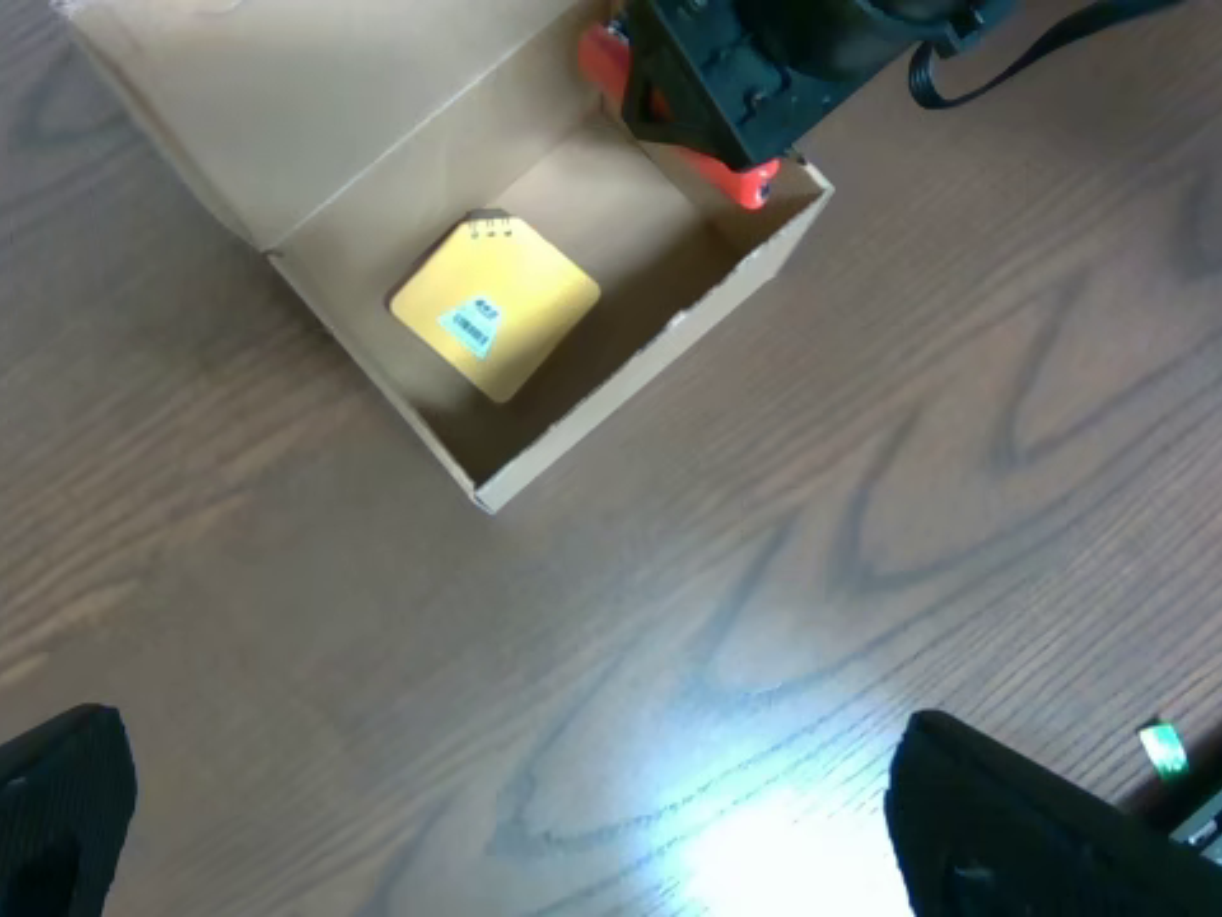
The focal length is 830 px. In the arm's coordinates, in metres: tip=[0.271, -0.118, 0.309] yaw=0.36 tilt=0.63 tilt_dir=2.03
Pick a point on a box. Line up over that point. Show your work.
Box: pixel (352, 118)
Where the gripper would land: (540, 638)
Error right in the image ≈ -0.080 m
Error up in the image ≈ 0.219 m
Image right, in the arm's axes = (cos(yaw), sin(yaw)) = (cos(0.36), sin(0.36)) = (0.936, 0.352)
Image up, in the arm's axes = (-sin(yaw), cos(yaw)) = (-0.352, 0.936)
Move = error right × image right + error up × image up = -0.080 × (0.936, 0.352) + 0.219 × (-0.352, 0.936) = (-0.152, 0.177) m
Target = tip + move = (0.271, -0.118) + (-0.152, 0.177) = (0.119, 0.059) m
Length of the move = √((-0.152)² + 0.177²) = 0.233 m
Lined up to begin with (within 0.02 m)? 0.233 ≥ 0.02, so no
